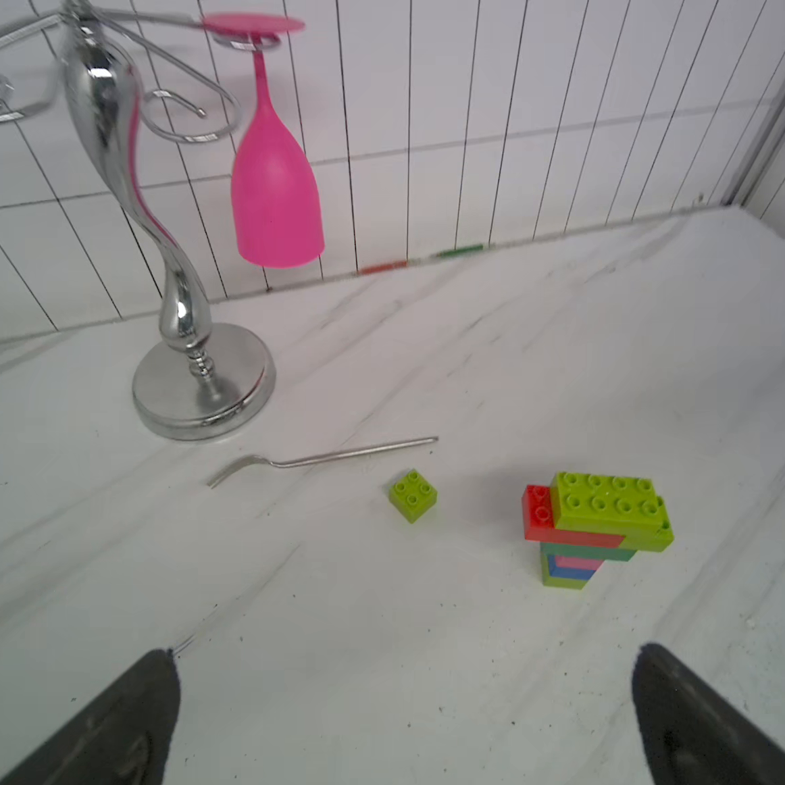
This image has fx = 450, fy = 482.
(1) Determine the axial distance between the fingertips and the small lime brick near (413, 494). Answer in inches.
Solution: 10.5 in
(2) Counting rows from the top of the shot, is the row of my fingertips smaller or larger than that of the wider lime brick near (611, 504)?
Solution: larger
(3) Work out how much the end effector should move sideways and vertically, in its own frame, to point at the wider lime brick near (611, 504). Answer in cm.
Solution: right by 14.5 cm, down by 10.3 cm
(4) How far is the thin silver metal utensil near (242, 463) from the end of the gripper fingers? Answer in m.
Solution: 0.376 m
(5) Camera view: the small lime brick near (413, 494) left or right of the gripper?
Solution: right
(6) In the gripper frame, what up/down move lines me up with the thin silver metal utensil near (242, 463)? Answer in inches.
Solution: down by 6.1 in
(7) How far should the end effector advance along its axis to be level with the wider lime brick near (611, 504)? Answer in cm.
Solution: 18.1 cm
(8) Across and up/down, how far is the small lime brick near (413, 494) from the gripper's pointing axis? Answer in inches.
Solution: right by 0.7 in, down by 6.2 in
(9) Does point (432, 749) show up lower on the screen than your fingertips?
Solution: yes
